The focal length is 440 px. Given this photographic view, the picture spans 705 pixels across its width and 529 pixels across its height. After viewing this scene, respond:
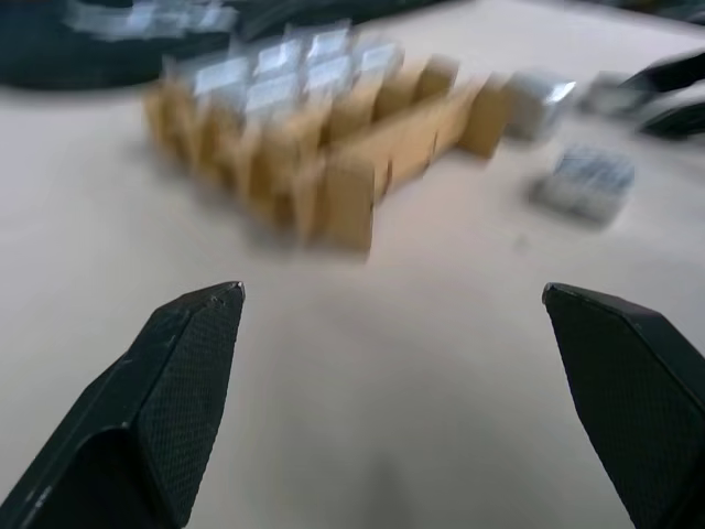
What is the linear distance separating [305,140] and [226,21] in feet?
0.70

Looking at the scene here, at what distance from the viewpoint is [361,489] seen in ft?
0.41

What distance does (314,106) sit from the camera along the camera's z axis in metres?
0.24

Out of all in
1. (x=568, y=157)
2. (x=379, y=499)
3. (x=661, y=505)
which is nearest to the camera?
(x=661, y=505)

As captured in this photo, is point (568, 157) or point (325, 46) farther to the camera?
point (325, 46)

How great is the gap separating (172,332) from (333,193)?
0.14 meters

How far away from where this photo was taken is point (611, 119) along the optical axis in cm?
34.3

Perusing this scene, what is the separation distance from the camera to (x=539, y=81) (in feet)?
0.95

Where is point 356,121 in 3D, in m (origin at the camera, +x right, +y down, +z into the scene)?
(0.003, -0.084, 0.254)

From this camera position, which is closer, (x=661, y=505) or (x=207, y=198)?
(x=661, y=505)

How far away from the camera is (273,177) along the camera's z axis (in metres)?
0.20

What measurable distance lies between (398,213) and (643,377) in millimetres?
173

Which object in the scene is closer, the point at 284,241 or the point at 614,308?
the point at 614,308

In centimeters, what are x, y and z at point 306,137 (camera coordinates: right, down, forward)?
(-2.5, -7.1, 24.1)

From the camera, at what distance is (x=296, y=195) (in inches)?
7.57

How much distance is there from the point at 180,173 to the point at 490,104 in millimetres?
193

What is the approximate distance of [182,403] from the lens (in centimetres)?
6.7

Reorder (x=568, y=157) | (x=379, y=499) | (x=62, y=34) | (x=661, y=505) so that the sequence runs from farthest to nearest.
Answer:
(x=62, y=34) → (x=568, y=157) → (x=379, y=499) → (x=661, y=505)

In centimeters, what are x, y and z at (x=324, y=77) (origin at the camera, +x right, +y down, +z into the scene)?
(-1.6, -11.4, 26.3)

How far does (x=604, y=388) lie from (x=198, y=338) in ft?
0.24

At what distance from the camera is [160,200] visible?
228mm

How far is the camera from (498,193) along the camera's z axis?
0.838ft

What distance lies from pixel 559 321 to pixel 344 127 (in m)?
0.18
